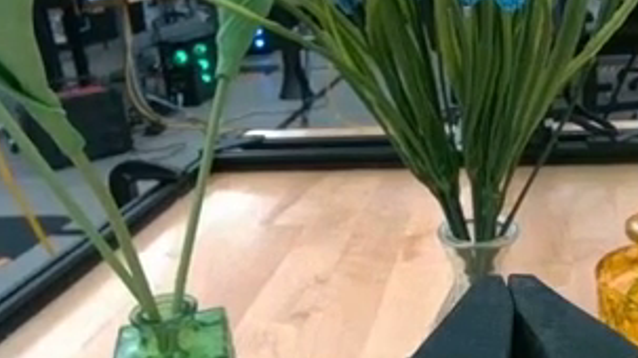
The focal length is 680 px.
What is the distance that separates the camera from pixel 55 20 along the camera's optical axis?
459.0 cm

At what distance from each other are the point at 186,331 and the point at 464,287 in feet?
0.43

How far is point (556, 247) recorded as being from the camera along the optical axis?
52.9 centimetres

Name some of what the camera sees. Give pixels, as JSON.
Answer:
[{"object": "clear vase", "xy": [479, 255]}]

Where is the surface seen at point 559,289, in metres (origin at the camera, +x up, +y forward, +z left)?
(-0.079, 0.462, -0.170)

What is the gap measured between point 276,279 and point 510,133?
1.011 feet

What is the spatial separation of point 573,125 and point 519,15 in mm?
556

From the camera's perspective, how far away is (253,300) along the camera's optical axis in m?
0.51

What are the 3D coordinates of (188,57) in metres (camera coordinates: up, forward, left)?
(0.884, 5.286, 0.925)

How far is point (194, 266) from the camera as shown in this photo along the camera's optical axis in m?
0.58

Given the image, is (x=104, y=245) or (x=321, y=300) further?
(x=321, y=300)

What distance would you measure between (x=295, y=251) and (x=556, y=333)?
512mm

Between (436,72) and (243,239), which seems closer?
(436,72)

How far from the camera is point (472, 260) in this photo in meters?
0.30

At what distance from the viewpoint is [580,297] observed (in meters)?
0.45

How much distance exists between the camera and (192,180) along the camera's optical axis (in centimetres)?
77.9

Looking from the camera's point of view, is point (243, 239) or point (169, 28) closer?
point (243, 239)

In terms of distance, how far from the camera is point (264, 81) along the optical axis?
216.90 inches
